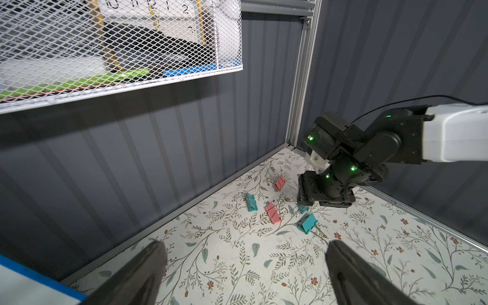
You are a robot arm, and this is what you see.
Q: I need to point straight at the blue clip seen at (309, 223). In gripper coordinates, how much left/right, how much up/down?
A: right by 16.8 centimetres; down by 26.3 centimetres
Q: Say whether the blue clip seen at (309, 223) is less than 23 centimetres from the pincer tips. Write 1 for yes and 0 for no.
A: 0
